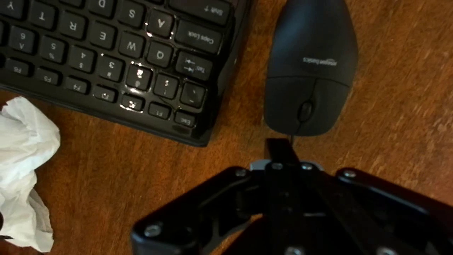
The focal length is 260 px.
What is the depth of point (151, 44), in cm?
16.9
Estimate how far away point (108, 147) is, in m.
0.214
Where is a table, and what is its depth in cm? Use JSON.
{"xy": [116, 177], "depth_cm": 22.3}
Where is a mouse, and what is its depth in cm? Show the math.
Position in the image: (311, 56)
Edge pixels: (269, 61), (355, 72)
Span in pixels = √((355 − 269)² + (72 − 61)²) = 87 px
Real span ≈ 6.0 cm
Depth = focal length × real span ÷ span in pixels = 260 × 6.0 ÷ 87 = 17.9 cm
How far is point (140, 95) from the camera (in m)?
0.180
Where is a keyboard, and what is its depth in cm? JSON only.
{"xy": [141, 46], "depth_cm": 16.9}
